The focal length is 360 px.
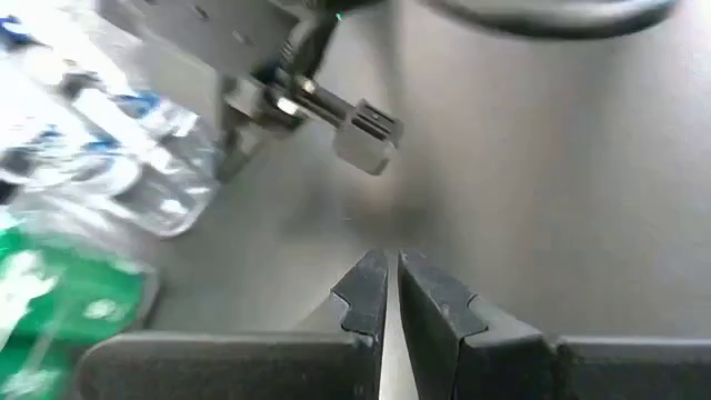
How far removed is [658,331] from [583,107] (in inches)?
6.46

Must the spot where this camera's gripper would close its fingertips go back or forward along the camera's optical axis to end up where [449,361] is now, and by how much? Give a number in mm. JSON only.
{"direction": "back", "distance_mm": 47}

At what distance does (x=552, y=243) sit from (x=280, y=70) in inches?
7.62

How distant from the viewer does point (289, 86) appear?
186 millimetres

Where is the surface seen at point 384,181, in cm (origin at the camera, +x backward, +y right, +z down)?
(-28.3, 2.0, -1.7)

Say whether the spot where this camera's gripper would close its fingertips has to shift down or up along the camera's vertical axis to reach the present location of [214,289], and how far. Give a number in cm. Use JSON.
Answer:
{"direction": "down", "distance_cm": 4.7}

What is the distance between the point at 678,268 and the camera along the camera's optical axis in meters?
0.206

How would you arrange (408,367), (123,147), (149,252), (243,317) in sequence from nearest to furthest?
(408,367), (243,317), (149,252), (123,147)

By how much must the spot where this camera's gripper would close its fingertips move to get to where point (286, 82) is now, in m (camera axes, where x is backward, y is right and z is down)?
(-0.070, -0.047, -0.079)

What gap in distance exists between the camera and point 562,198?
0.795ft

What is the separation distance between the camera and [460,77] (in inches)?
12.47

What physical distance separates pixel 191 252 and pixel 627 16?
420 mm

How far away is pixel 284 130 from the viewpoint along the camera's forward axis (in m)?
0.215

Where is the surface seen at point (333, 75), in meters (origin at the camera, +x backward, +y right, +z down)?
(-0.359, -0.025, -0.128)

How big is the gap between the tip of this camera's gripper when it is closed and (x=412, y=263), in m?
0.019

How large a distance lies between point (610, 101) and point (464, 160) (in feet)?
0.387

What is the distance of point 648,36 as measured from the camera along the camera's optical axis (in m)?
0.290

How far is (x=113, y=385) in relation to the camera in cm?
3.5

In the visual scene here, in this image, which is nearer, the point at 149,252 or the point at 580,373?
the point at 580,373

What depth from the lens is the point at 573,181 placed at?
0.246m

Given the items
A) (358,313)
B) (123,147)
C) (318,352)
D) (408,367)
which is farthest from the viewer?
(123,147)

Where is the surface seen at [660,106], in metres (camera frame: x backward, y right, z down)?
(-0.258, 0.219, -0.071)

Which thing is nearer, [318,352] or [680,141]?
[318,352]

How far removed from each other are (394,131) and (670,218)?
17.9 centimetres

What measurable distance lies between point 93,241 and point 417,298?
1.175 ft

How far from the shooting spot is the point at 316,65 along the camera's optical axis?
0.205 m

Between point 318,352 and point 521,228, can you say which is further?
point 521,228
